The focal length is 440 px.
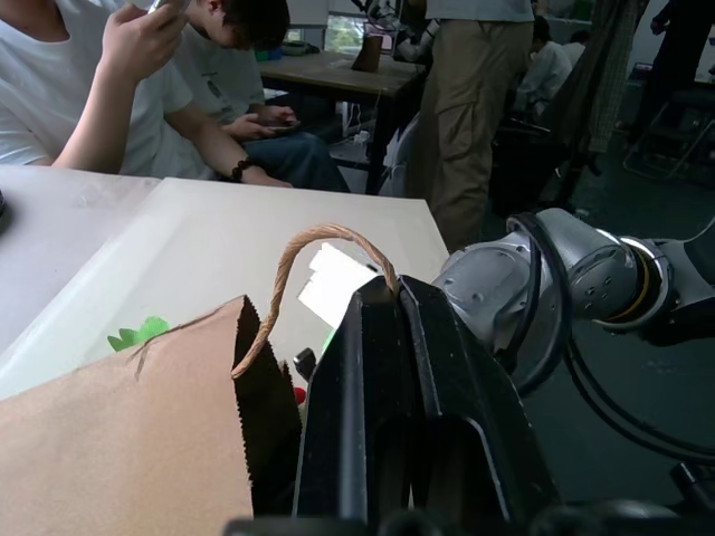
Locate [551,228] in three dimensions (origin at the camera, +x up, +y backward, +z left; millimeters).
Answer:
(23, -237, -105)

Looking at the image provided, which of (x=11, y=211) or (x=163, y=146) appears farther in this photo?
(x=163, y=146)

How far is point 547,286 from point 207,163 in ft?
2.757

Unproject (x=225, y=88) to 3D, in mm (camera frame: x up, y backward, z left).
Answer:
(440, -1045, 320)

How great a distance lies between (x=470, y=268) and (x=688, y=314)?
6.15 inches

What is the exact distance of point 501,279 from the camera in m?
0.224

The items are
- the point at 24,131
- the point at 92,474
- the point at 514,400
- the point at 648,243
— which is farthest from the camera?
the point at 24,131

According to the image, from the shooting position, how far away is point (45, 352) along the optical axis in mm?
300

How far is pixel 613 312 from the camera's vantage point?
254mm

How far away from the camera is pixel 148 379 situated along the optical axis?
0.139 metres

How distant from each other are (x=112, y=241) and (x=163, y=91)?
54.0 cm

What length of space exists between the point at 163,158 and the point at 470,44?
77.8cm

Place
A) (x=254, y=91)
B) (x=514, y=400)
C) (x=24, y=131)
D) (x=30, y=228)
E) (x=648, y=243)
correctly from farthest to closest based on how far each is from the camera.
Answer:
(x=254, y=91), (x=24, y=131), (x=30, y=228), (x=648, y=243), (x=514, y=400)

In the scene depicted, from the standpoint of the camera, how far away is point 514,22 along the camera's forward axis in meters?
1.044

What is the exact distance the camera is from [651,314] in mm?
264

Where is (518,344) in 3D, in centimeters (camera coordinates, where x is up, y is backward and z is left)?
(-3.6, -21.3, -7.8)

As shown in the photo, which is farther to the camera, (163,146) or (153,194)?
(163,146)

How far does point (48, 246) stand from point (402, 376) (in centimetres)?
46.0

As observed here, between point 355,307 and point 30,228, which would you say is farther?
point 30,228

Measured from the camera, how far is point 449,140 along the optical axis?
1203 mm

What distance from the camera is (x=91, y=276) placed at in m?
0.382

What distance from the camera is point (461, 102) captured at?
1.144 m

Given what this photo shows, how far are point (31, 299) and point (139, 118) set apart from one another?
21.61 inches
